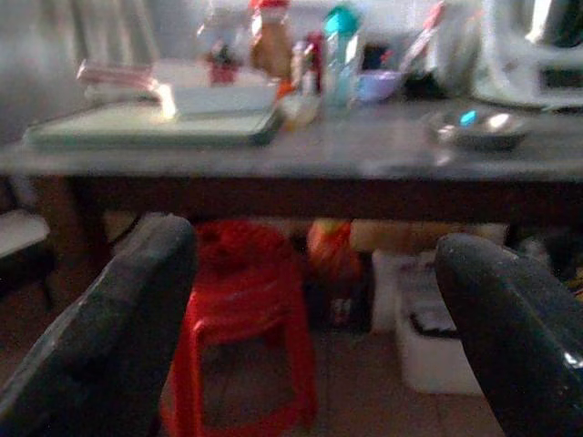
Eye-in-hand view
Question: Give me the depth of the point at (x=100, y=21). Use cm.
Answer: The point at (x=100, y=21) sits about 98.8 centimetres away.

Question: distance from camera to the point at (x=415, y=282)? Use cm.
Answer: 98.0 centimetres from the camera.

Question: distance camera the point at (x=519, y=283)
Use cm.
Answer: I'd estimate 7.2 centimetres.

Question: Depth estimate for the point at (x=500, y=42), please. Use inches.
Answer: 31.5 inches.

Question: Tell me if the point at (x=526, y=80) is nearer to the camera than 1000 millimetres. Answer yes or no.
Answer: Yes.

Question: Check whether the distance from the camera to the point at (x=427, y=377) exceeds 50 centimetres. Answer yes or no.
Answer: Yes.

